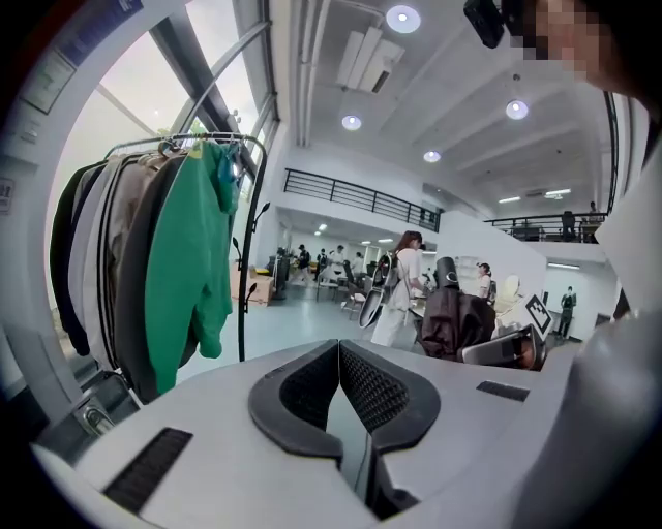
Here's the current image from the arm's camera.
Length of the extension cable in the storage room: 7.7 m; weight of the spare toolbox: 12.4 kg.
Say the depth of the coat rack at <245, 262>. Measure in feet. 1.6ft
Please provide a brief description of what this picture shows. The picture shows a wide-angle view of a bright, high-ceilinged indoor workspace, with a rack of hanging clothes on the left, a gripper in the foreground and several people in the background.
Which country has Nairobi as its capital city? Kenya
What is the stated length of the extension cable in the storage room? The stated length of the extension cable is 7.7 m.
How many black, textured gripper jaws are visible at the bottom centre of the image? There are two black, textured gripper jaws.
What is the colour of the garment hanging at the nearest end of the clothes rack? The garment is green.
